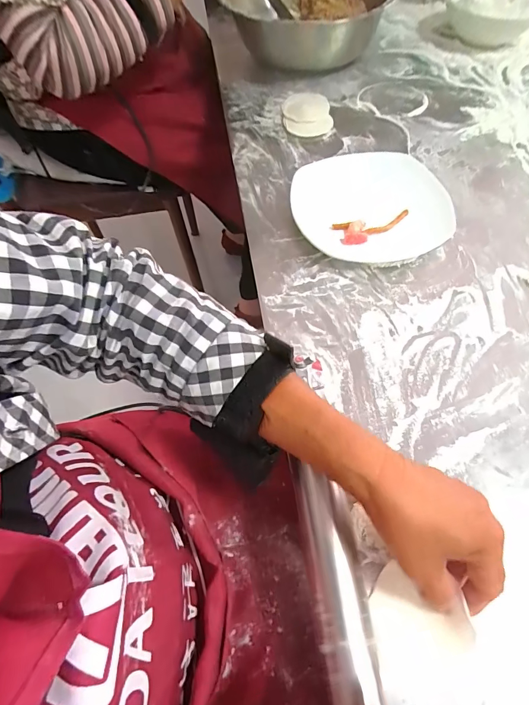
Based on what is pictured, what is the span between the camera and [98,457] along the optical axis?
297 mm

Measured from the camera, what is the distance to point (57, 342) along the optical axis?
223mm

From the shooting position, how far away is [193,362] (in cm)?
23.3

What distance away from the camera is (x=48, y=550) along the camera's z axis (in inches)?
6.39

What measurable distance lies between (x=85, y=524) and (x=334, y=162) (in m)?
0.47

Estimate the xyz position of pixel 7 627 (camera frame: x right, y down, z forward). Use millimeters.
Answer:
(-109, 119, 159)

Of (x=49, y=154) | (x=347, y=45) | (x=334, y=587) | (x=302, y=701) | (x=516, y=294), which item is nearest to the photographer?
(x=334, y=587)

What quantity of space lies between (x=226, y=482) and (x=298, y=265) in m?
0.25

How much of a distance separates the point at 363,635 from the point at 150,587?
0.442 feet

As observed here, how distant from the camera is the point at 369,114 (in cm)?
56.6

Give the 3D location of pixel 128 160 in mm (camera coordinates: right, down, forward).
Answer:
(-237, -338, 716)

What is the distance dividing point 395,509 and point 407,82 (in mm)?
728

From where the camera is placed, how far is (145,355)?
24.0cm

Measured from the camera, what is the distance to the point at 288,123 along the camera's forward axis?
0.56 m

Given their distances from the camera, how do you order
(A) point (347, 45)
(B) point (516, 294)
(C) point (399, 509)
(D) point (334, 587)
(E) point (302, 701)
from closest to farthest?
(C) point (399, 509), (D) point (334, 587), (E) point (302, 701), (B) point (516, 294), (A) point (347, 45)

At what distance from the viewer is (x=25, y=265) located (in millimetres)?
197

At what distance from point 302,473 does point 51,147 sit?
0.77 m

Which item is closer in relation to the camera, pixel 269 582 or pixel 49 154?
pixel 269 582

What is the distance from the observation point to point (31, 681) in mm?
141

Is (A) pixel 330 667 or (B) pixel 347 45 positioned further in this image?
(B) pixel 347 45

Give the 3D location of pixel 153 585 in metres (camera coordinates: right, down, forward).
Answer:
(-0.070, 0.150, 0.231)

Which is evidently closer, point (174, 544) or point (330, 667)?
point (330, 667)

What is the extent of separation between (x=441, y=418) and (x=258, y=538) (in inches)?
8.03
